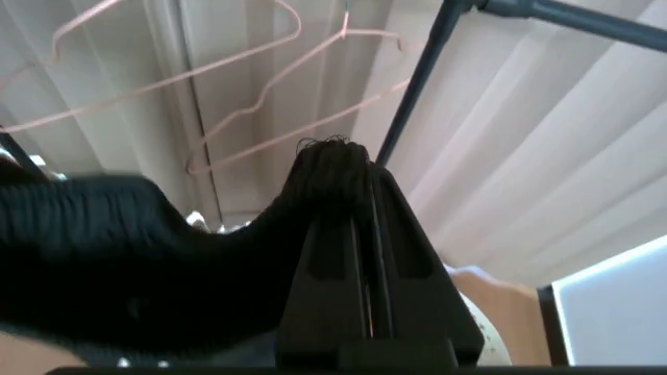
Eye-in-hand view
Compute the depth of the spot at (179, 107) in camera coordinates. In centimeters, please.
Roughly 85.6 centimeters.

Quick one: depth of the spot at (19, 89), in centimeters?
Roughly 88.1 centimeters.

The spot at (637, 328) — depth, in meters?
Roughly 1.041 meters.

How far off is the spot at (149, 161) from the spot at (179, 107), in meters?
Roughly 0.292 meters.

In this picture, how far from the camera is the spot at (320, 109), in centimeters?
Roughly 83.9 centimeters.

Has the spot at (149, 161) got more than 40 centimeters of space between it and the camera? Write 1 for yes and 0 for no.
1

